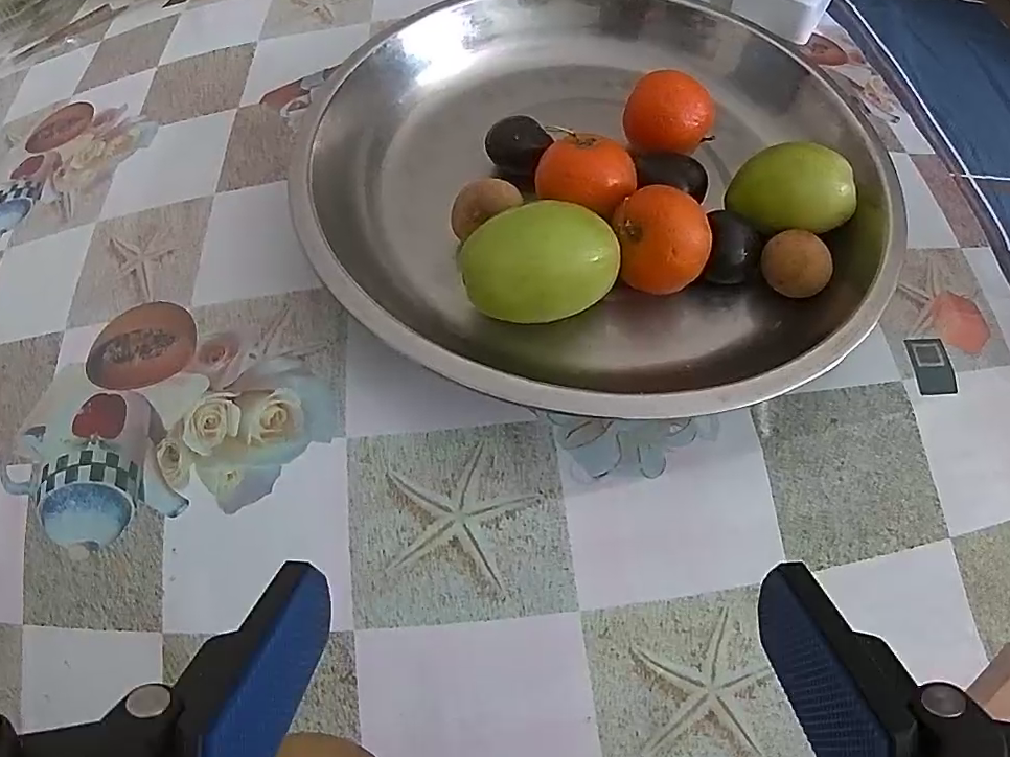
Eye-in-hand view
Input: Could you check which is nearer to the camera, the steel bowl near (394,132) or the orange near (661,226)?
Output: orange
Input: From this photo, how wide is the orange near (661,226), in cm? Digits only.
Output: 3.1
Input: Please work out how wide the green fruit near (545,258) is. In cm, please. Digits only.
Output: 5.1
